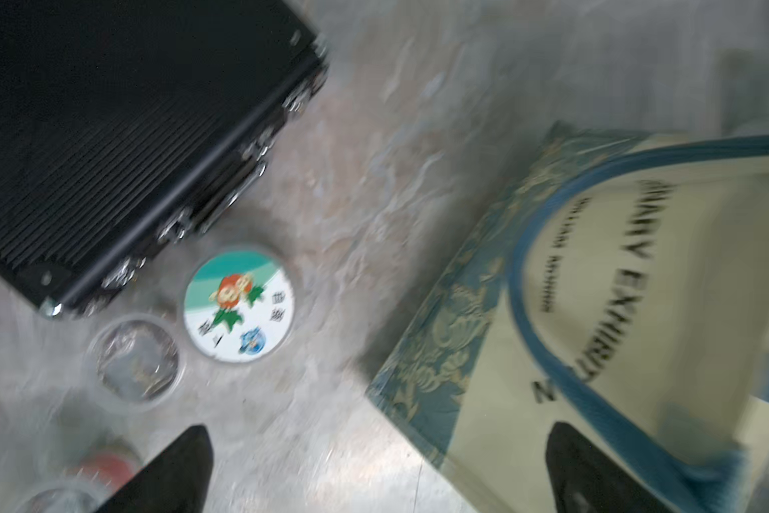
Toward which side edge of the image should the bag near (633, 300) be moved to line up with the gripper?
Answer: left
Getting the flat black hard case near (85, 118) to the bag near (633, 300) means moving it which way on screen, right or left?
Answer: right
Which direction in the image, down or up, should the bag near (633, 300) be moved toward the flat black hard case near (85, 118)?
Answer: up
